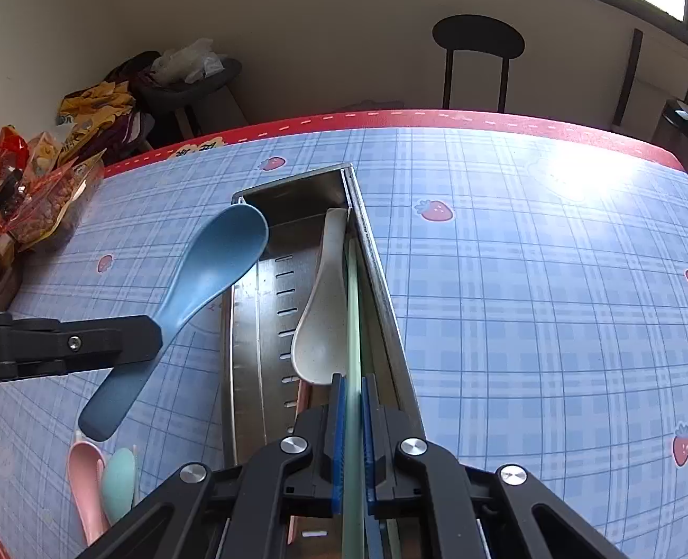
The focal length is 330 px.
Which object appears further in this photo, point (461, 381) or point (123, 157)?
point (123, 157)

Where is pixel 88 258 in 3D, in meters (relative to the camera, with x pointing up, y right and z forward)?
(0.033, -0.325, 0.320)

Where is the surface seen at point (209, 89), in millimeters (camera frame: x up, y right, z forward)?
(566, -397, 782)

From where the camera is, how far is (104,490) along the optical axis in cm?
14.7

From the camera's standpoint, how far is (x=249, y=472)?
67 mm

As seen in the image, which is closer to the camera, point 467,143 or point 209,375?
point 209,375

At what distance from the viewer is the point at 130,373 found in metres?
0.107

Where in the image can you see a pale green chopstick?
(353,311)

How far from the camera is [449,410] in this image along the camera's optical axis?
0.553 feet

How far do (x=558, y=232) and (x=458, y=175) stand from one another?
0.105 m

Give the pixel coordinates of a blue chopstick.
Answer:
[376,550]

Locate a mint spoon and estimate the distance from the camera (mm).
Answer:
(119,482), 163 mm

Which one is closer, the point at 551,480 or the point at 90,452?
the point at 551,480

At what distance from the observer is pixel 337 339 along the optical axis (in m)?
0.180

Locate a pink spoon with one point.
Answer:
(84, 482)

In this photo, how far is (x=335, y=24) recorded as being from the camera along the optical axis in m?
0.785

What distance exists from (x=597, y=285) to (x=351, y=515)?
0.229 metres

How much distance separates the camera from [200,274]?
0.496ft

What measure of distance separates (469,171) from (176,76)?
92.5 cm

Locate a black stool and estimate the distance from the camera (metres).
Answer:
(477,36), 0.626 metres

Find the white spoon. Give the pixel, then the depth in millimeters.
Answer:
[321,307], 194 millimeters

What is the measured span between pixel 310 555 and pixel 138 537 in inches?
5.34

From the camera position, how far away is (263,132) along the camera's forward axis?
384 mm
